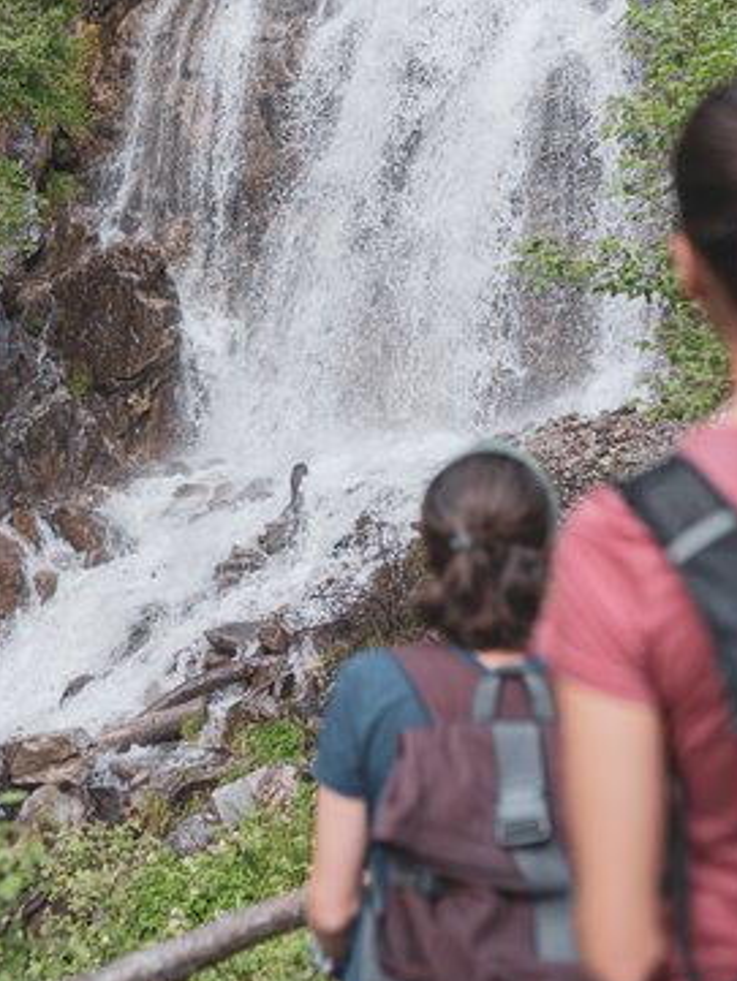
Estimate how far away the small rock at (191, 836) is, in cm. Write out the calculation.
Edges: (169, 848), (218, 819)
Physical size ~ 33.2 cm
Apparent size = sqrt((218 - 169)**2 + (848 - 819)**2) = 57 px
Focal length ~ 1210 px
Depth = focal length * physical size / apparent size = 1210 * 33.2 / 57 = 704.8 cm
